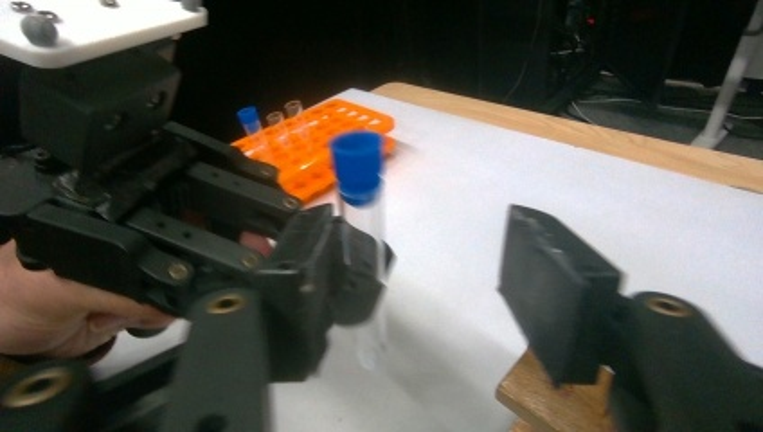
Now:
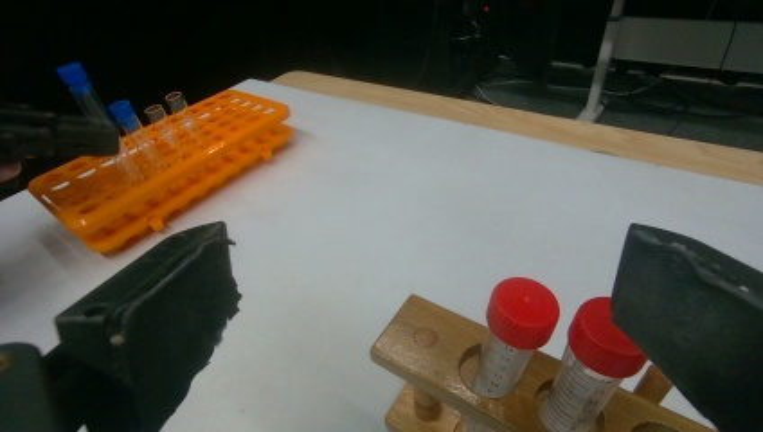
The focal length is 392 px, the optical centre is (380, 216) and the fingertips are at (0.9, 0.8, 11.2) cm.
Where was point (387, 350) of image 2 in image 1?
[516, 391]
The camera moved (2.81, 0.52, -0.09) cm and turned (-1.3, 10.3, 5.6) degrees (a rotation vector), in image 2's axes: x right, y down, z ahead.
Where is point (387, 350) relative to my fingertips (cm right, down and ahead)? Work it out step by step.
In image 1: (516, 391)
Lens distortion: small
Corrected for the turn = (516, 391) rotated by (1.3, -10.3, -5.6) degrees = (455, 363)
Shift in x = 455 - 387 = 68 px
Pixels from centre = 455 - 380 = 75 px
Depth = (focal length * move right - pixels from centre * move ahead) / shift = (392 * 2.81 - 75 * (-0.09)) / 68 = (1101.52 - (-6.75)) / 68 = 1108.27 / 68 = 16.3 cm
Right of the camera = (x - centre x) * depth / focal length = (387 - 380) * 16.3 / 392 = 0.3 cm
Down from the camera = (y - centre y) * depth / focal length = (350 - 216) * 16.3 / 392 = 5.6 cm
From the fingertips = (right, down, depth) - fingertips = (0.3, 5.6, 16.3) - (0.9, 0.8, 11.2) = (-0.6, 4.8, 5.1) cm
Would closing now pinch that exact spot? no
